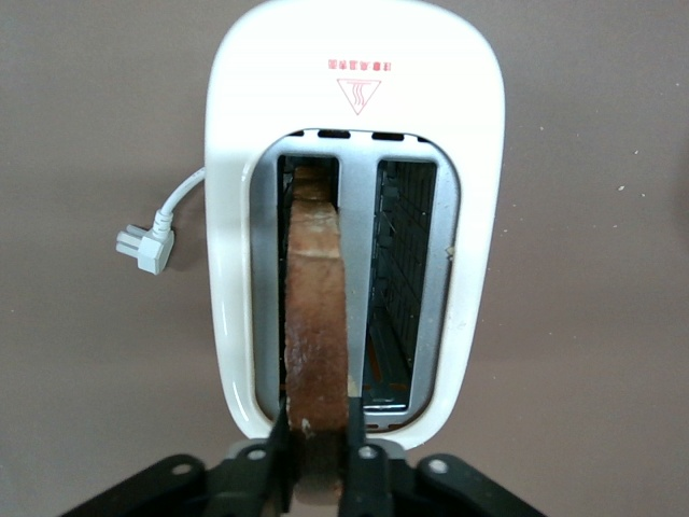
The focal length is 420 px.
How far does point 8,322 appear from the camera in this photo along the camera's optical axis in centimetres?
35.2

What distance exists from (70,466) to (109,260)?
0.23 metres

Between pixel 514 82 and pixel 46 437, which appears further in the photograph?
pixel 46 437

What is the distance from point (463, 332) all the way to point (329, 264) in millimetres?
98

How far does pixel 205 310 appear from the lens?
1.184 feet

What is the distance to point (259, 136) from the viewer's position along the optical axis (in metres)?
0.16

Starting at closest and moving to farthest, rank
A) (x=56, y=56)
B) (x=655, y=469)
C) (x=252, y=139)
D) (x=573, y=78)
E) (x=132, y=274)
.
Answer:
(x=252, y=139), (x=56, y=56), (x=573, y=78), (x=132, y=274), (x=655, y=469)

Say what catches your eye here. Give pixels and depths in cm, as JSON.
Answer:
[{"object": "bread slice", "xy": [314, 345], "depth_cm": 12.0}]

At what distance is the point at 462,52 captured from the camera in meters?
0.16

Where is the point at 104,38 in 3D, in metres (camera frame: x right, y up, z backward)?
(-0.168, 0.155, -0.285)

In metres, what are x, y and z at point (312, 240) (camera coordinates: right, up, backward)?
(-0.012, 0.007, -0.139)

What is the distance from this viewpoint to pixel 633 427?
44.2cm

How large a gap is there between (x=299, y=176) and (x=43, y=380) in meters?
0.34

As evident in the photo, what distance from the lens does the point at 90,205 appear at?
323mm

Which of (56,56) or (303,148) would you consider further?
(56,56)

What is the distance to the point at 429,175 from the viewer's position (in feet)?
0.59

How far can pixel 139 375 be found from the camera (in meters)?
0.38

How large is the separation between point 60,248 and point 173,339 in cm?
11.7
